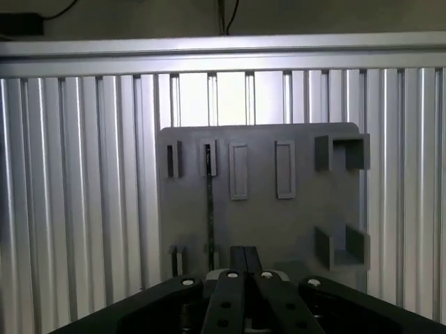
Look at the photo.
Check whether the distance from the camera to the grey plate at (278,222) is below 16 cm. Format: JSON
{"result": false}

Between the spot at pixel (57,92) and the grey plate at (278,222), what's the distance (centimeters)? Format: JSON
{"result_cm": 27.1}

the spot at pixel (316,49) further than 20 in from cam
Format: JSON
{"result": false}

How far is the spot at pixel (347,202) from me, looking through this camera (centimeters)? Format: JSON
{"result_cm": 28.5}

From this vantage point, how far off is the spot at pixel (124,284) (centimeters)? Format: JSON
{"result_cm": 29.5}

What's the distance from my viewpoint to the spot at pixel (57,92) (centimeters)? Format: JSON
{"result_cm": 28.7}

